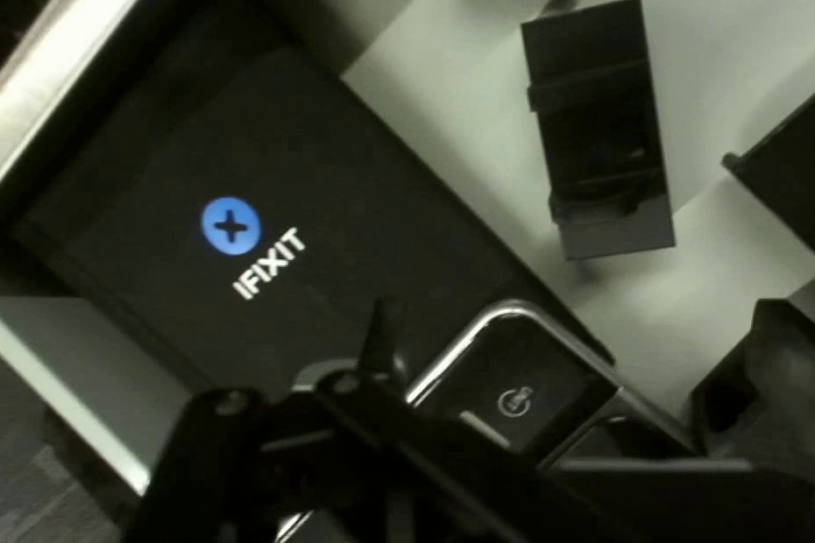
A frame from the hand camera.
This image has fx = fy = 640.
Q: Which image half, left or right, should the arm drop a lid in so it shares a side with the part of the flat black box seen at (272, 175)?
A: left
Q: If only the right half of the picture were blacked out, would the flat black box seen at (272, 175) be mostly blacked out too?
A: no
